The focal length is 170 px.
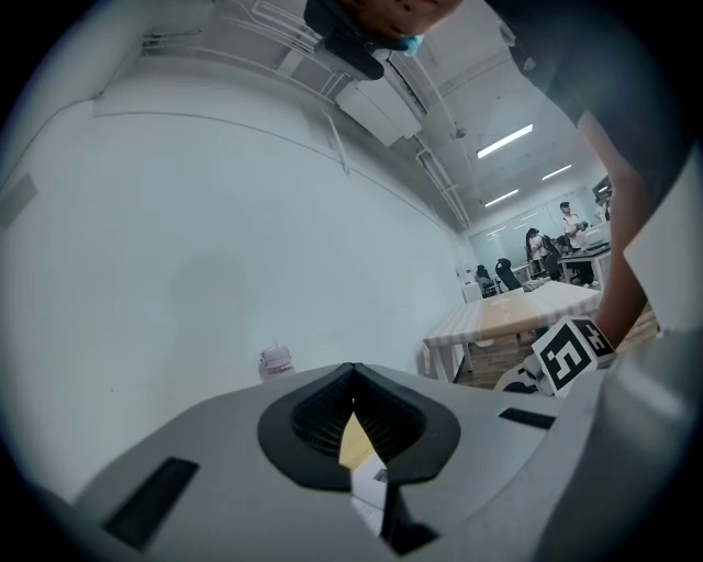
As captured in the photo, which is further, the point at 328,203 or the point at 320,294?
the point at 328,203

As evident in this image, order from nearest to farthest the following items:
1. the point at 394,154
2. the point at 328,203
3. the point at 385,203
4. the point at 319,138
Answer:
the point at 328,203 → the point at 319,138 → the point at 385,203 → the point at 394,154

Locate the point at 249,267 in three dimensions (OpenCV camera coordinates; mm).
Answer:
(-350, -48, 510)

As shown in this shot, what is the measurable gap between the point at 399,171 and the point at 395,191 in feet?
3.031

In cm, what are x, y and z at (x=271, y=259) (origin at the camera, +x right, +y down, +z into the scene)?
(-30.0, -8.1, 57.4)

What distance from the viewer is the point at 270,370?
40.1cm

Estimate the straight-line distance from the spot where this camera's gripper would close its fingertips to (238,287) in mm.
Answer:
516

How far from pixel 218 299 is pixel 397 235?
1338mm

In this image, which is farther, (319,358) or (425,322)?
(425,322)

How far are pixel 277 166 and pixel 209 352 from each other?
34.70 inches

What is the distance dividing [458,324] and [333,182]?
129.0 cm

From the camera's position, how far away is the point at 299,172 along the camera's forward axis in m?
0.812

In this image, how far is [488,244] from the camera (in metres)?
5.353

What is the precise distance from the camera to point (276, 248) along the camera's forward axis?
0.599m

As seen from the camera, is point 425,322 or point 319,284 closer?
point 319,284

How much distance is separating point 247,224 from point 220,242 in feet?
0.417

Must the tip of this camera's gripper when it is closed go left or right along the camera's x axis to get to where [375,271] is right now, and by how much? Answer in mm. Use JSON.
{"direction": "right", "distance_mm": 125}

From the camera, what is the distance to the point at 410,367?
36.85 inches

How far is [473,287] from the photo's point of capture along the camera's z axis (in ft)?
8.730

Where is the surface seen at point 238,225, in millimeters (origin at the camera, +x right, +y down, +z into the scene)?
(-415, -204, 517)

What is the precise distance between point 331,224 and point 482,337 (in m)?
1.035

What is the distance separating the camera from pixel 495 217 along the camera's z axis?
16.885 ft

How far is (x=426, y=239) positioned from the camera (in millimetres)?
2036

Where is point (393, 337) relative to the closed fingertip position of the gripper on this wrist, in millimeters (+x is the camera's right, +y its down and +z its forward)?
(227, 271, 804)

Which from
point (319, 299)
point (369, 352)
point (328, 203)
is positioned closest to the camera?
point (319, 299)

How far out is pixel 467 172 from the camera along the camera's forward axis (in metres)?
3.421

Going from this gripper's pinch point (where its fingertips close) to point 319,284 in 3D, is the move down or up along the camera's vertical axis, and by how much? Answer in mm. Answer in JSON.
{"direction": "up", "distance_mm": 39}
